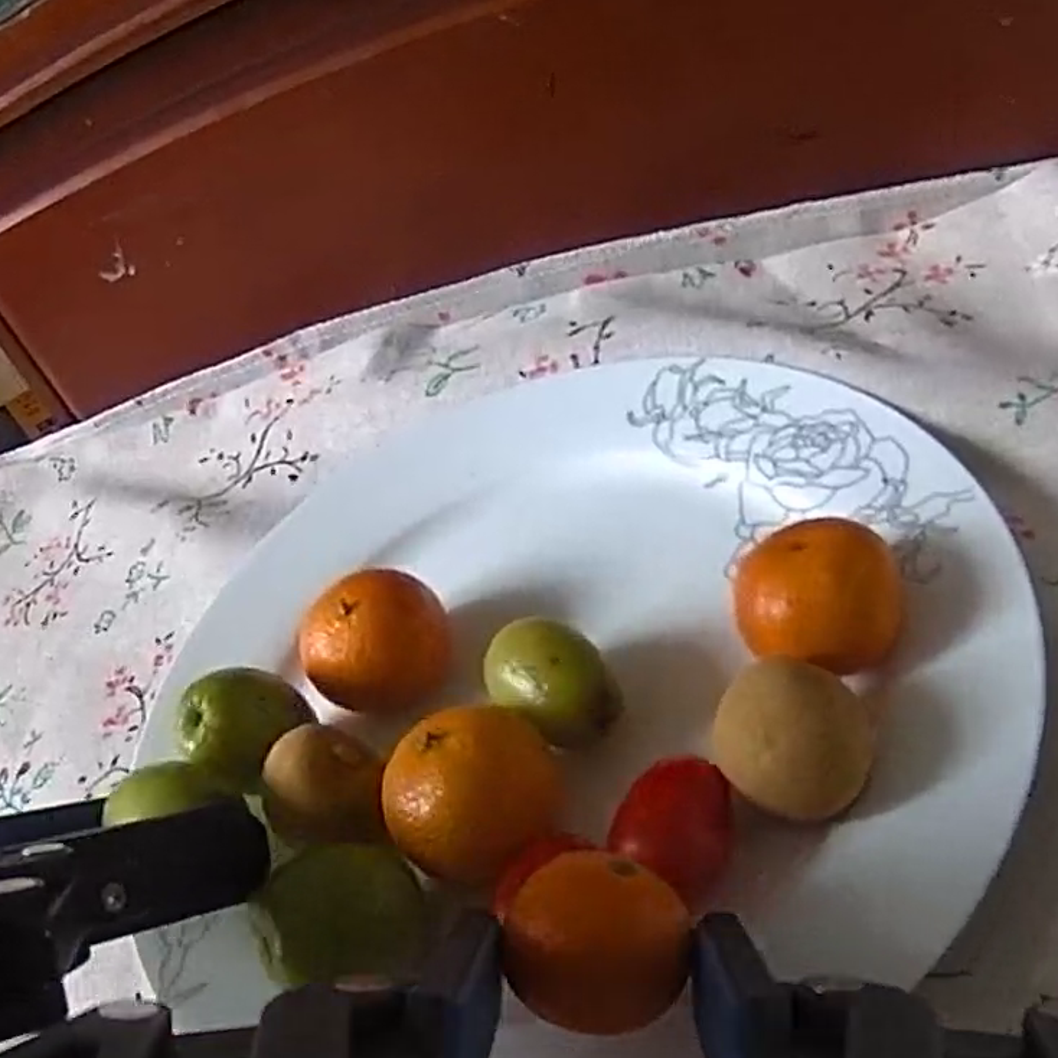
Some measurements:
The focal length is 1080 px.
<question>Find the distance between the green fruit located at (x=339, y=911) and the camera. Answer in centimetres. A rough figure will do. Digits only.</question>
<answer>18</answer>
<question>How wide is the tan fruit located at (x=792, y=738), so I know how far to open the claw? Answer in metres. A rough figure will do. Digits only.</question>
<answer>0.03</answer>
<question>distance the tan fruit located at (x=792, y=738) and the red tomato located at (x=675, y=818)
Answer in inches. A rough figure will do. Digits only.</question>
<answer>1</answer>
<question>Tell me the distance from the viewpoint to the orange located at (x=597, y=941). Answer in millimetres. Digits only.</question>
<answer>135</answer>
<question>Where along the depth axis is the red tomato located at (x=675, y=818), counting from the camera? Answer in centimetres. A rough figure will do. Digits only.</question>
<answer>18</answer>
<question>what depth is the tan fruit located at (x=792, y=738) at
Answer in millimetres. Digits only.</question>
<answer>178</answer>
